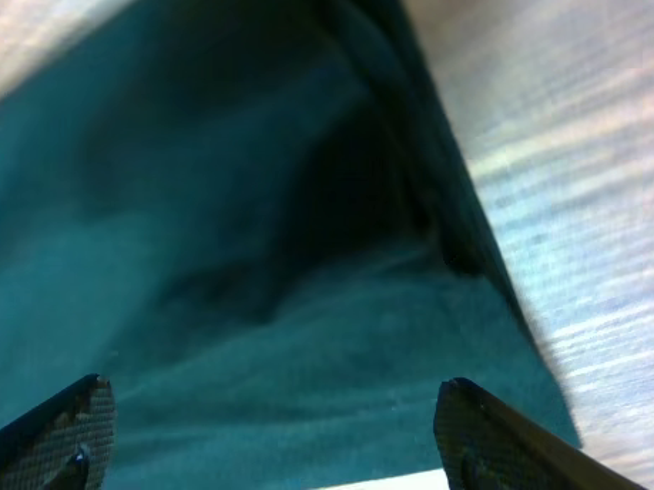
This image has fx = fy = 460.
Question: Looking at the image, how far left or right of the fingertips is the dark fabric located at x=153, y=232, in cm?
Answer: 4.1cm left

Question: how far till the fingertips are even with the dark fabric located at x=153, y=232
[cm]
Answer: approx. 7.1cm

